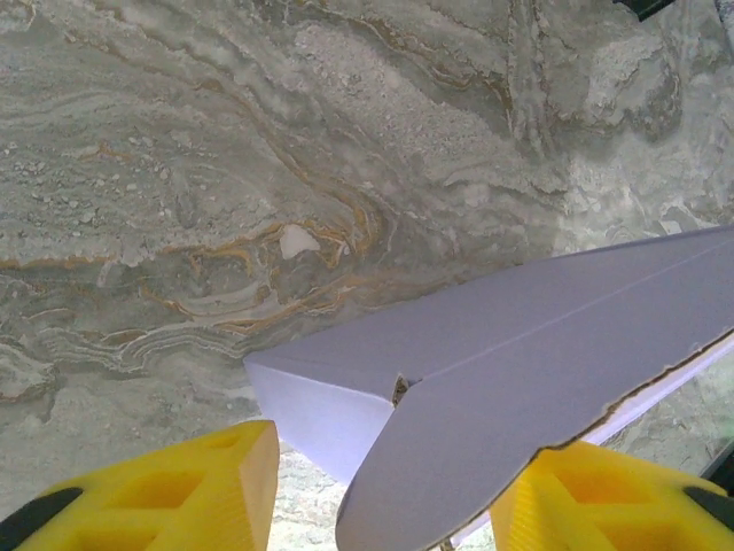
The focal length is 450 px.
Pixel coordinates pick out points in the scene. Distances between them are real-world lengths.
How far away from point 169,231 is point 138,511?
17.6 cm

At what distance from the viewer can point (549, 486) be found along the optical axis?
0.063 m

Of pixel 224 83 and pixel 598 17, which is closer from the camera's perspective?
pixel 224 83

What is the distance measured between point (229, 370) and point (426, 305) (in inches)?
4.16

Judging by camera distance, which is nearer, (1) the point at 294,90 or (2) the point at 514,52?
(1) the point at 294,90

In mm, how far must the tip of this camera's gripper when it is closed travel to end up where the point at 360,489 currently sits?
17

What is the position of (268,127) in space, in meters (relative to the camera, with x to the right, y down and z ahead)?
(-0.056, -0.080, 0.243)

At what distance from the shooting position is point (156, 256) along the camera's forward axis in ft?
0.685

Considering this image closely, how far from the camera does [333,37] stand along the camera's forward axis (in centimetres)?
26.9

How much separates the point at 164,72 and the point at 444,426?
0.707ft

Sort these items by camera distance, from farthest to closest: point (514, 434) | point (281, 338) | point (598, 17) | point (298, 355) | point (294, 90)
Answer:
point (598, 17)
point (294, 90)
point (281, 338)
point (298, 355)
point (514, 434)

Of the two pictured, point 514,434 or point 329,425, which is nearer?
point 514,434

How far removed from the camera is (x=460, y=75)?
0.314 m

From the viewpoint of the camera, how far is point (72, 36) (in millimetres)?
204

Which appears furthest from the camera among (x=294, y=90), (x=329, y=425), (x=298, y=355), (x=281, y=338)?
(x=294, y=90)

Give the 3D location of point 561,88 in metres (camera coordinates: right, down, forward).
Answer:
(0.154, -0.153, 0.364)

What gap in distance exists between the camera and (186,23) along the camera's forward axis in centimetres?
22.9

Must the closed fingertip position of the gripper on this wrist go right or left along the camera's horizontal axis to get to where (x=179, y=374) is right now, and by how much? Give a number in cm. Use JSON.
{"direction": "left", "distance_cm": 9.1}

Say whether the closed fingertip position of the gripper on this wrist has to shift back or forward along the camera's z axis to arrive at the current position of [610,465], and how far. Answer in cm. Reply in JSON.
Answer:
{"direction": "back", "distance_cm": 2.4}

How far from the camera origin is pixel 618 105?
0.399 meters

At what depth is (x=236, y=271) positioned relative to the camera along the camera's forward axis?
0.226m

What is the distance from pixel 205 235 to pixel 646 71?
0.439 meters

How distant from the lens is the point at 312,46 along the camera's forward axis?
0.859ft

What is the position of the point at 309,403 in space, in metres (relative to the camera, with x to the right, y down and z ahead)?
(-0.024, 0.048, 0.169)

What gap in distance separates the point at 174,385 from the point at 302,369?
7.1 centimetres

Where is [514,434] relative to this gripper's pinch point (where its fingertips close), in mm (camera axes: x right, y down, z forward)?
(25, -6, -10)

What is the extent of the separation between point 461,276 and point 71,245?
0.213m
